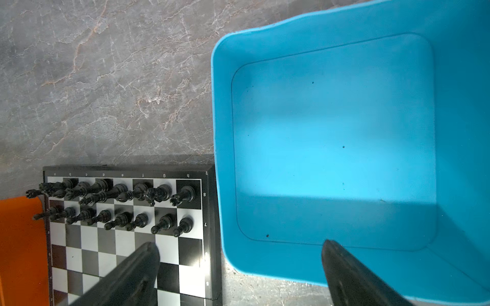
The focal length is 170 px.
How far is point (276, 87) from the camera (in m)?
0.18
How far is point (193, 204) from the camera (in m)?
0.20
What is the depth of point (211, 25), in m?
0.20
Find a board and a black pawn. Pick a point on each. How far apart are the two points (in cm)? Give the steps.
Board: at (87, 250), depth ~ 24.0 cm
Black pawn: at (186, 223), depth ~ 19.2 cm
Difference in the image plane ~ 16.2 cm
Depth difference = 24.0 - 19.2 = 4.8 cm
Straight-line distance = sqrt(difference in the image plane**2 + depth difference**2) = sqrt(16.2**2 + 4.8**2) = 16.9 cm
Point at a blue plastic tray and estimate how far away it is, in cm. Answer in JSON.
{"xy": [351, 92], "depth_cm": 16.5}
